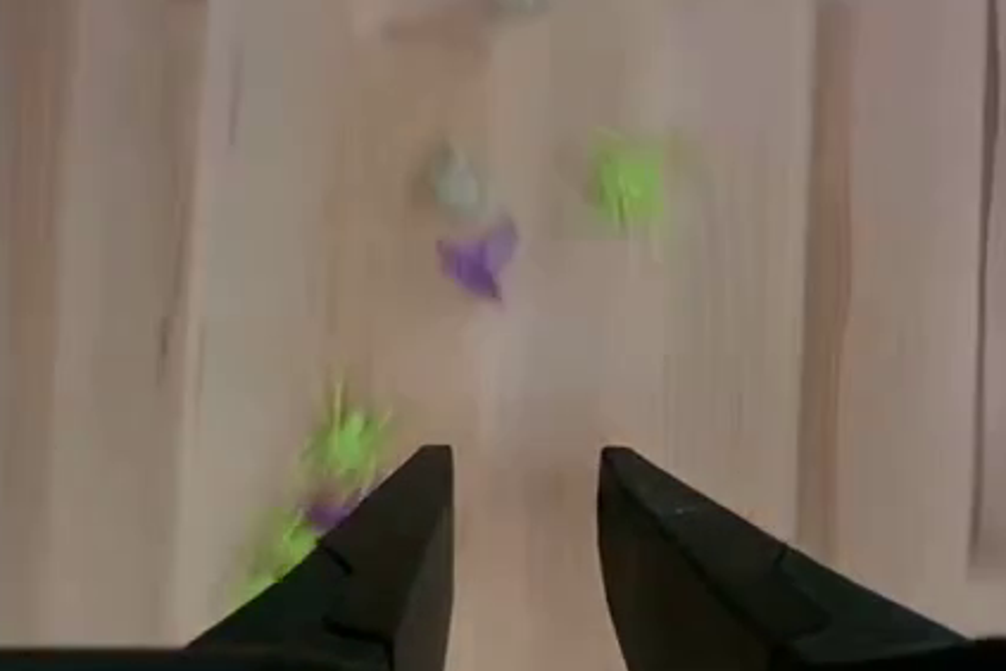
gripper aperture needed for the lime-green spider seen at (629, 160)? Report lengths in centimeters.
1.9 centimeters

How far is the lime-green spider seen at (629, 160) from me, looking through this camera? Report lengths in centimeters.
21.3 centimeters

